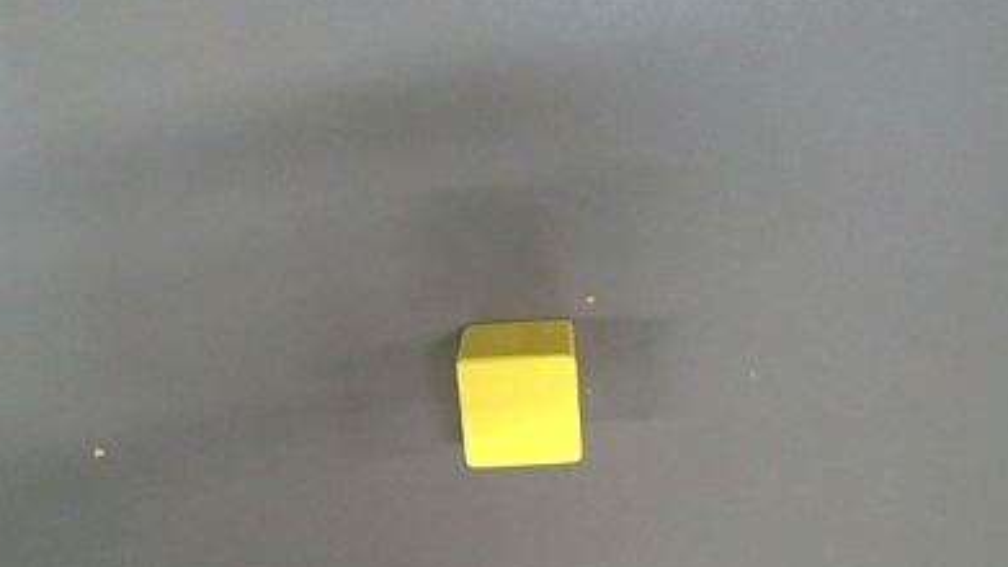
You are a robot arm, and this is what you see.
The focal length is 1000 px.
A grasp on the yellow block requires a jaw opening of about 2in.
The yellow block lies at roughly 16in from the camera.
